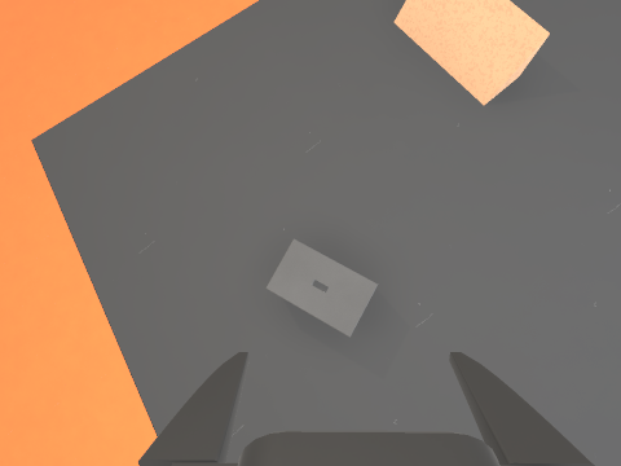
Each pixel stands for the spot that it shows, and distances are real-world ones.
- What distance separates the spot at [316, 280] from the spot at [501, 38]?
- About 234 mm.
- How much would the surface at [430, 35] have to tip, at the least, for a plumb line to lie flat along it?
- About 37 degrees.
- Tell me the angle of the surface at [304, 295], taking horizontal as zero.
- About 0 degrees.
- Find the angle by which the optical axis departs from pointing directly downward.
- About 13 degrees.
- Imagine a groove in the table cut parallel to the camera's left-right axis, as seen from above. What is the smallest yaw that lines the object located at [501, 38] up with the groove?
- About 51 degrees.
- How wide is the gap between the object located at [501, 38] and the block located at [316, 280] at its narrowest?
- About 179 mm.
